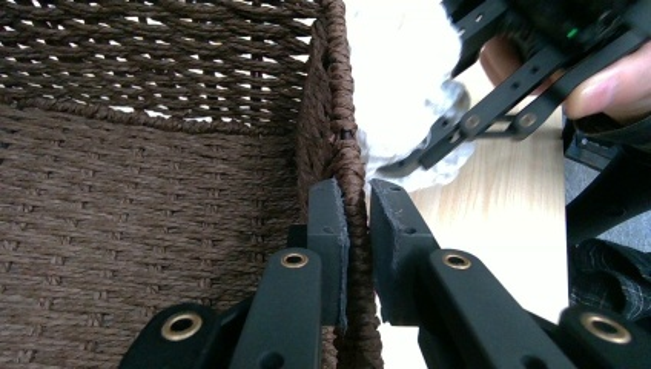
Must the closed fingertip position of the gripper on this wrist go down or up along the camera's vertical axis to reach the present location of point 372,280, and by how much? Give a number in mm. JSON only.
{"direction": "down", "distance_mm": 18}

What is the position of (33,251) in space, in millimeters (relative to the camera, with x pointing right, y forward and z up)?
(-171, 193, -39)

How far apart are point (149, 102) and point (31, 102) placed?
8.1cm

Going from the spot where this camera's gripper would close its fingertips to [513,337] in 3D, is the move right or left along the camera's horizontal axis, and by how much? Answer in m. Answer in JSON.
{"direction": "right", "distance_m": 0.019}

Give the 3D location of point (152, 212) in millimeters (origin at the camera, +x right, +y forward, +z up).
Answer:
(-111, 212, -18)

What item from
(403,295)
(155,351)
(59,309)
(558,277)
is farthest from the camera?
(558,277)

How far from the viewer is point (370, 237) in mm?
95

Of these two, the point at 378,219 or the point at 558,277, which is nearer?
the point at 378,219

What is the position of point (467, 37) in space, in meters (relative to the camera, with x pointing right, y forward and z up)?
(0.067, 0.156, 0.069)

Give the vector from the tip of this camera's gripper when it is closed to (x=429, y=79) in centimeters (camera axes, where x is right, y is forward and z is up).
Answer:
(3.6, 3.2, 5.4)

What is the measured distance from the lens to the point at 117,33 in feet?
0.617

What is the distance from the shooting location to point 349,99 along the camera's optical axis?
12.4 centimetres

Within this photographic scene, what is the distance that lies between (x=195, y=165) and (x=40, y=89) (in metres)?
0.115

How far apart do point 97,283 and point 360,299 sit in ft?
0.580

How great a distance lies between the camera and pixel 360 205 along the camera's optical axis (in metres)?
0.099

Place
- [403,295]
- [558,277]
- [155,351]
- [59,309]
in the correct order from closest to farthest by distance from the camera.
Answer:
[155,351]
[403,295]
[59,309]
[558,277]

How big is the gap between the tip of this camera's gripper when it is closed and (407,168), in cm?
6.1

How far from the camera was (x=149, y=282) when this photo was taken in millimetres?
195

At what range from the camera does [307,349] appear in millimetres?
49

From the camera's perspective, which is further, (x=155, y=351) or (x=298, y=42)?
(x=298, y=42)

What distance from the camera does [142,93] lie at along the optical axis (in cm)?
22.4

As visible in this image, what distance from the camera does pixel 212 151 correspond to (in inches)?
9.29

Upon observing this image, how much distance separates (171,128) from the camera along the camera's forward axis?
9.33 inches

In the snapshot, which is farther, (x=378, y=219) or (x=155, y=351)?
(x=378, y=219)

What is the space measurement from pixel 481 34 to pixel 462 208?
0.439 feet

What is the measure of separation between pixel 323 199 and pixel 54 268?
0.189 meters
